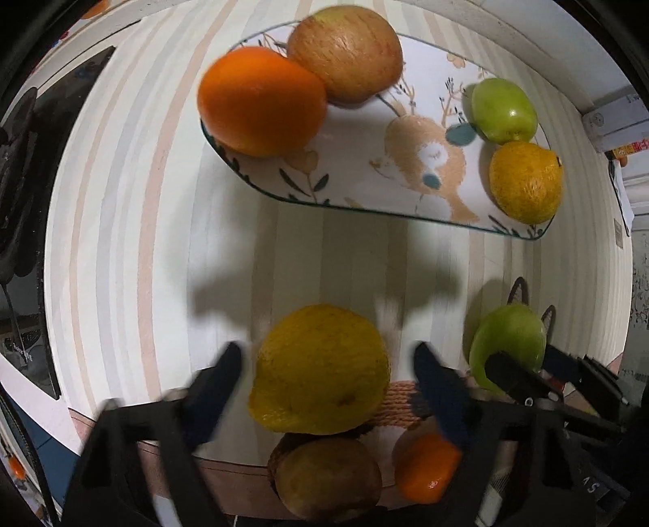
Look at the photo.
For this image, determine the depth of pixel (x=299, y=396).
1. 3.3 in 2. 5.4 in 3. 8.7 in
1

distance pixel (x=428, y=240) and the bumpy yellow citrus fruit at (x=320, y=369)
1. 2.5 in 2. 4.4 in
2

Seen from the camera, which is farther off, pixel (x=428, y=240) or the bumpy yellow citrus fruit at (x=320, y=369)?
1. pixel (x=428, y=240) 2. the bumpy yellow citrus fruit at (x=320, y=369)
1

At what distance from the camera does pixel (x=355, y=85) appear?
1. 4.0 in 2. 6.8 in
1

